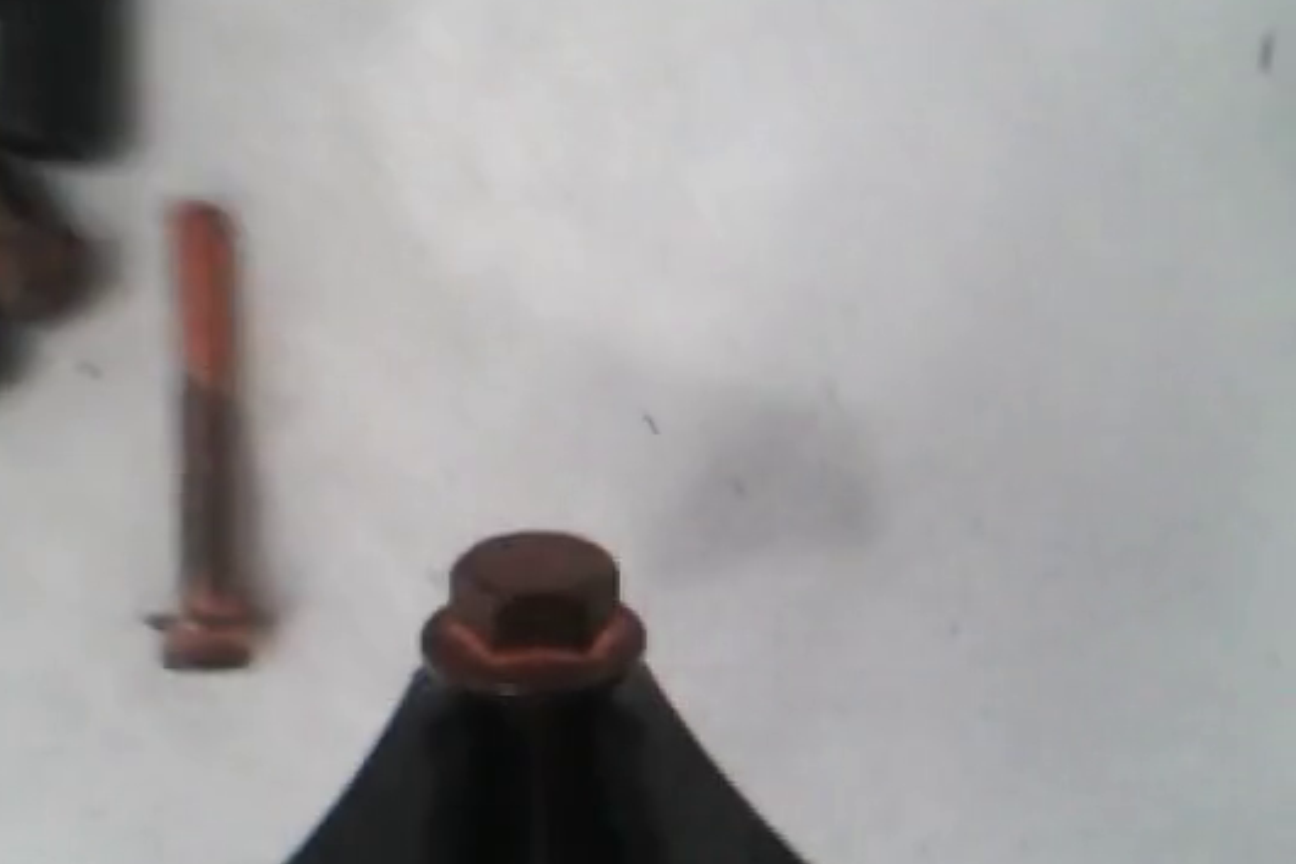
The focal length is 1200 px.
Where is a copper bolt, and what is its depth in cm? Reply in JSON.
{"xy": [208, 633], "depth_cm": 24.2}
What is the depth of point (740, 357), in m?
0.245
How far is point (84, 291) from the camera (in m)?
0.262
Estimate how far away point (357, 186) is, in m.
0.258
